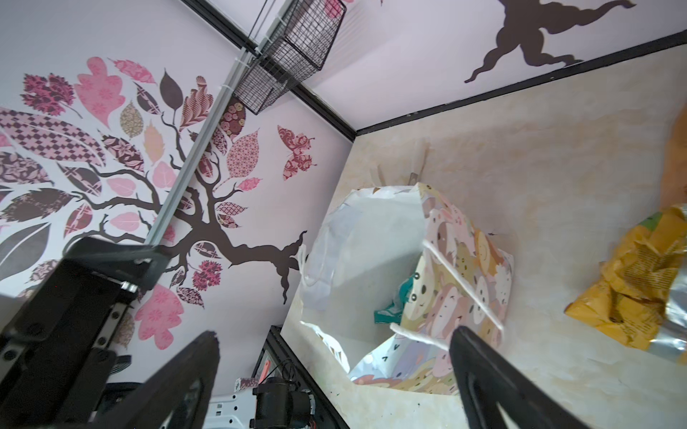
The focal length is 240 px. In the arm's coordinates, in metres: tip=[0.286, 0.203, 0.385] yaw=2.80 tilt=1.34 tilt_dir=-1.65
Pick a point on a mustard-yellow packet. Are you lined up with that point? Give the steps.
Mustard-yellow packet: at (612, 315)
Going straight down, the gripper lands at: (564, 407)
Gap right in the image ≈ 0.088 m
Gap up in the image ≈ 0.063 m
Image right, in the arm's axes = (cos(yaw), sin(yaw)) = (cos(2.80), sin(2.80)) = (-0.942, 0.335)
Image up, in the arm's axes = (-sin(yaw), cos(yaw)) = (-0.335, -0.942)
Move = gap right * image right + gap up * image up = 0.088 * (-0.942, 0.335) + 0.063 * (-0.335, -0.942) = (-0.104, -0.030) m
Target = tip + move = (0.286, 0.203) + (-0.104, -0.030) = (0.182, 0.173) m
Distance to move = sqrt((-0.104)^2 + (-0.030)^2) = 0.108 m
Lined up (within 0.02 m)? 0.108 >= 0.02, so no
